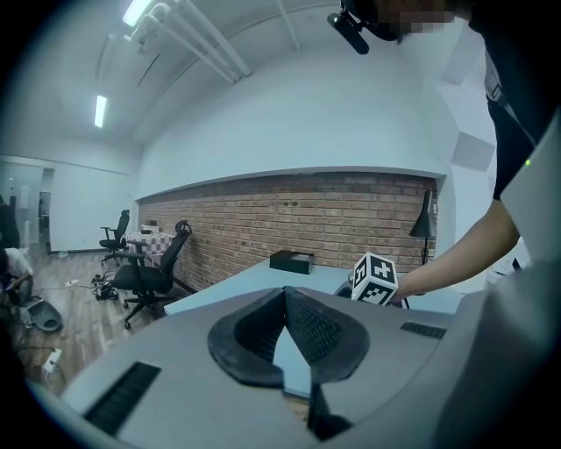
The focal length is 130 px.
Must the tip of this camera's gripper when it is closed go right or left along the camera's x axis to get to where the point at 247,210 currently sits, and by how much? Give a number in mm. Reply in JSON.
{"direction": "left", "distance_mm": 309}

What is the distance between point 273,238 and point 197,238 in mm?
1011

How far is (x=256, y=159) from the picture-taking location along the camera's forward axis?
97.9cm

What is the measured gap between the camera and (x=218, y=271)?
129.8 centimetres

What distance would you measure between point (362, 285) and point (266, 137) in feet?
3.69

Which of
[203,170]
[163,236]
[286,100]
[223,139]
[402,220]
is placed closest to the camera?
[402,220]

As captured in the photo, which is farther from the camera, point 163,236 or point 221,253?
point 163,236

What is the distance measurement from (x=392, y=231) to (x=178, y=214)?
2400mm

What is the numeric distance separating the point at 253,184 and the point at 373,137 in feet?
3.23

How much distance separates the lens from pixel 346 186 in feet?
2.82

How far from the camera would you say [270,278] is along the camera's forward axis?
68.0 centimetres

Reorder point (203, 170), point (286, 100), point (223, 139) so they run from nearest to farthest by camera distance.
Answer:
1. point (286, 100)
2. point (223, 139)
3. point (203, 170)

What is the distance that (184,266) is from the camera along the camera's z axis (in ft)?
5.14

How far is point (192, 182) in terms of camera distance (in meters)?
1.30

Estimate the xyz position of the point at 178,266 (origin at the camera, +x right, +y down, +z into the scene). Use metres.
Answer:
(-1.534, 0.648, 1.639)

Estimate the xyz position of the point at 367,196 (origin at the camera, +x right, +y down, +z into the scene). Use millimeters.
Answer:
(587, -176, 806)

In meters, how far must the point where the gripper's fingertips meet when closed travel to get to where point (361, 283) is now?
0.17

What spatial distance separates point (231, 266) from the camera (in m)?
1.23

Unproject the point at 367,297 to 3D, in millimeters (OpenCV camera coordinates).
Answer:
(156, 136, 197)

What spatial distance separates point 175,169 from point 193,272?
1419 mm

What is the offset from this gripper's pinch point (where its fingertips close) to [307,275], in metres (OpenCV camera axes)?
(0.142, 0.256, 0.625)

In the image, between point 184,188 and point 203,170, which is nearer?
point 203,170

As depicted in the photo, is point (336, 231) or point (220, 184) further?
point (220, 184)

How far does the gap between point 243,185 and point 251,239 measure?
19.92 inches

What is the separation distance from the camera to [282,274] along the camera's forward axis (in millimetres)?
731

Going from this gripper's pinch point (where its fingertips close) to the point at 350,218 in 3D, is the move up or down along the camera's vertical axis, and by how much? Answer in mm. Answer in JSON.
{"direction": "up", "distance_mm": 80}

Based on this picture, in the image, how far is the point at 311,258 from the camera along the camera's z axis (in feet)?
2.73
